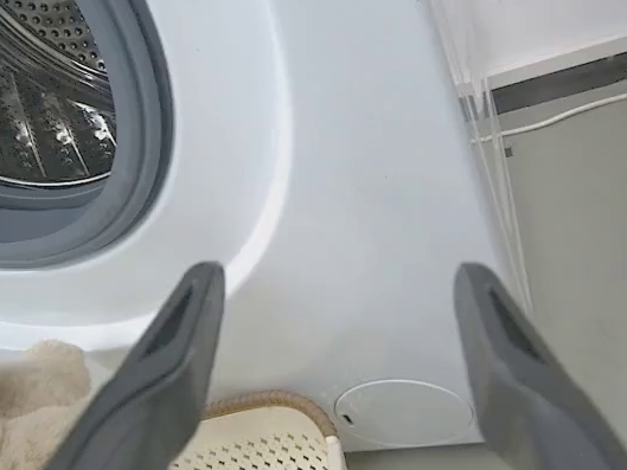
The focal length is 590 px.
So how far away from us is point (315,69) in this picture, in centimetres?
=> ~27.0cm
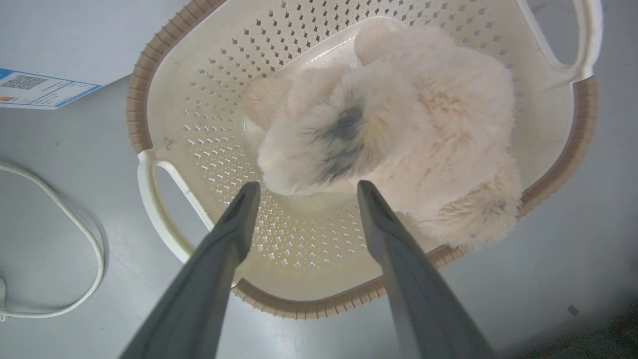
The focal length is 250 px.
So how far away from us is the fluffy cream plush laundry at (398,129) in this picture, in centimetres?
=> ~10.3cm
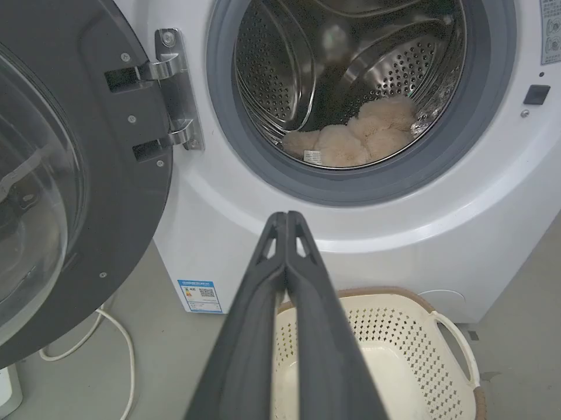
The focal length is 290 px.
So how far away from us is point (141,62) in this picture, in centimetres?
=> ~27.1cm
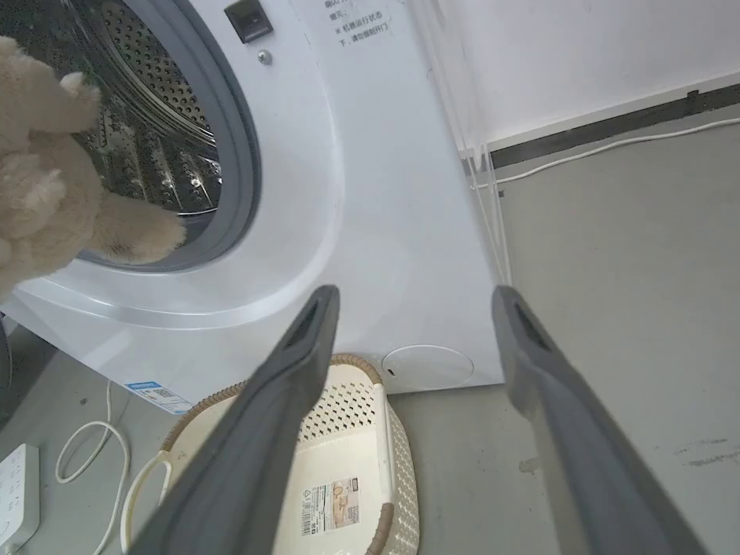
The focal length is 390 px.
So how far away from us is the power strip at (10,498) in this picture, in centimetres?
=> ~74.3cm
